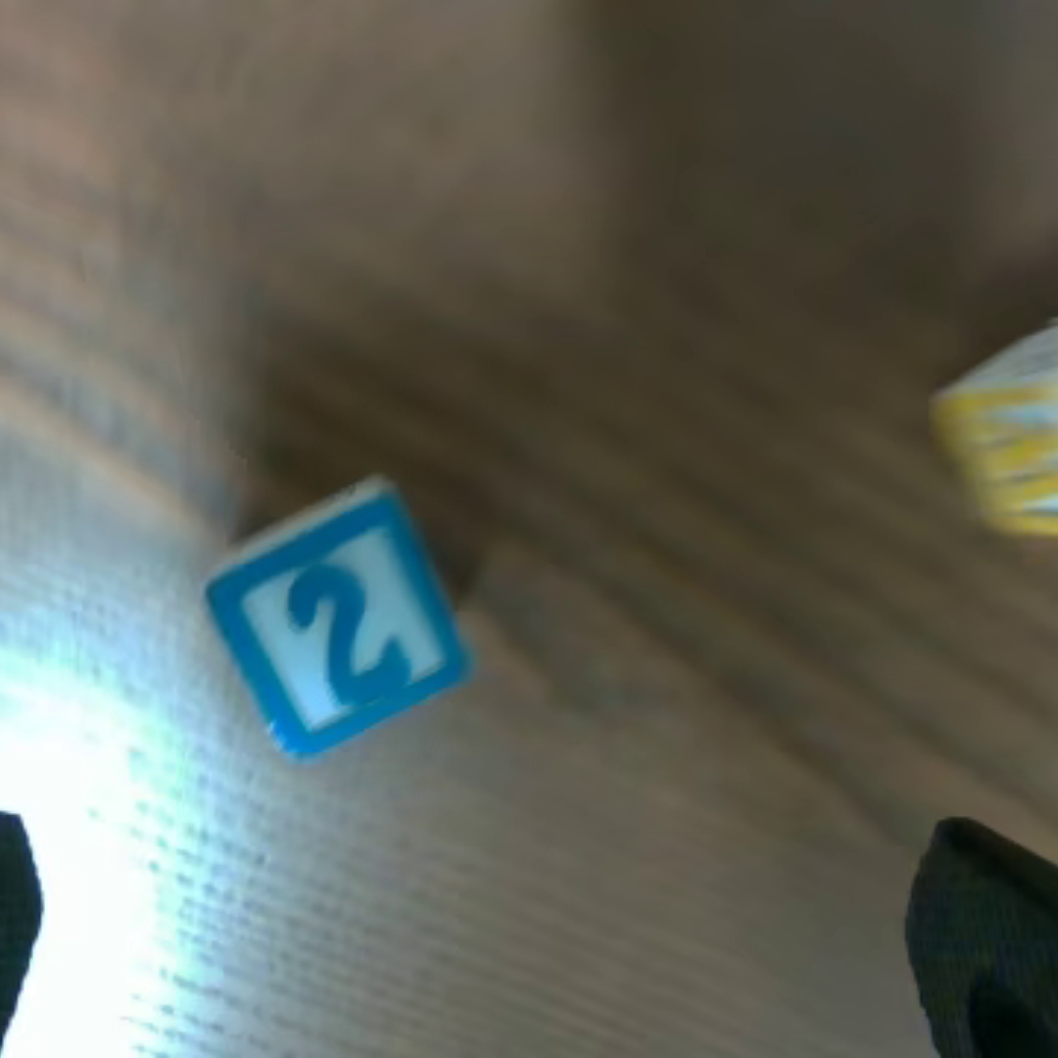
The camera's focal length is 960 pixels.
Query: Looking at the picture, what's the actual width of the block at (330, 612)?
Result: That'd be about 3.0 centimetres.
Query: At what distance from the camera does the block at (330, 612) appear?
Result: It's roughly 13.5 centimetres from the lens.
